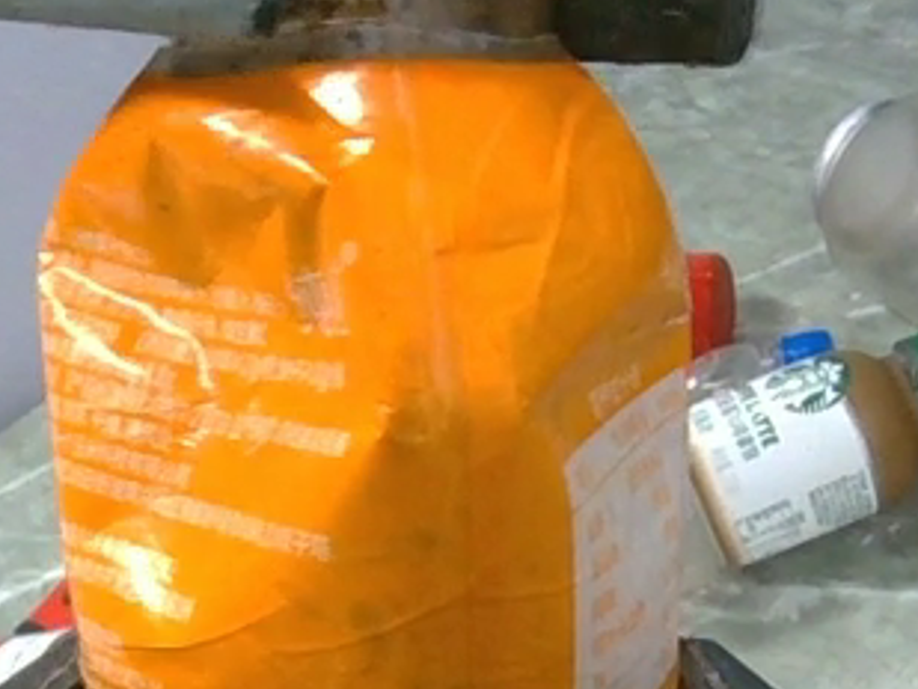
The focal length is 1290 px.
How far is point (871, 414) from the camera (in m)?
0.379
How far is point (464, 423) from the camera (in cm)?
9.6
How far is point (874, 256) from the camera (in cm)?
43.8
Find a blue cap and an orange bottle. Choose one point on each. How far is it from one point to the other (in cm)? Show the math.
Blue cap: pixel (806, 345), depth ≈ 42.8 cm
Orange bottle: pixel (366, 265), depth ≈ 9.5 cm
Offset across the image ≈ 12.8 cm
Depth offset = 42.8 - 9.5 = 33.3 cm
Total distance = √(offset across the image² + depth offset²) = √(12.8² + 33.3²) = 35.7 cm
